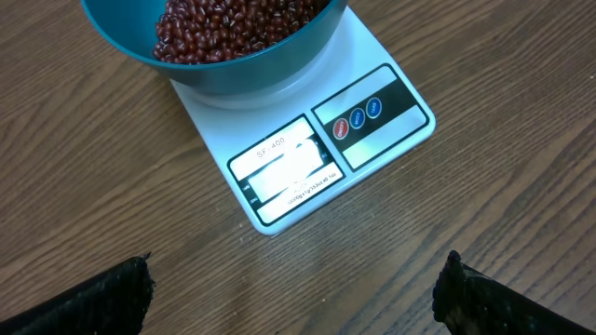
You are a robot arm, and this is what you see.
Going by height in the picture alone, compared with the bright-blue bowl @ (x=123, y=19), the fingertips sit lower.
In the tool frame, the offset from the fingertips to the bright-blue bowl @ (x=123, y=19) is 11.2 cm to the left, 7.4 cm up and 14.2 cm forward.
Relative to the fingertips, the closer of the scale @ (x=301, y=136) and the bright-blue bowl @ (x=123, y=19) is the scale.
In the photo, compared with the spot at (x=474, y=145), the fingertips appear lower.
